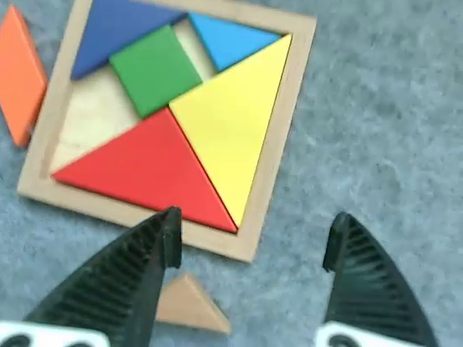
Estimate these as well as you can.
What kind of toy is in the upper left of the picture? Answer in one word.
Puzzle
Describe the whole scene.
A square wooden tray holding dark blue, light blue, green, yellow and red shapes sits on a mottled grey surface. An orange piece lies beside the tray on the left, and a plain wood-coloured triangular piece lies below it. The black fingers of a gripper reach in from the bottom of the picture.
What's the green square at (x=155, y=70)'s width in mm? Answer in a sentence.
The width across the green square at (x=155, y=70) works out to 34mm.
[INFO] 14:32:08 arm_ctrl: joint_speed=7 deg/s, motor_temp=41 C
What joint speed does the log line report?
The log line reports a joint speed of 7 deg/s.
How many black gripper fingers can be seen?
There are two black gripper fingers.
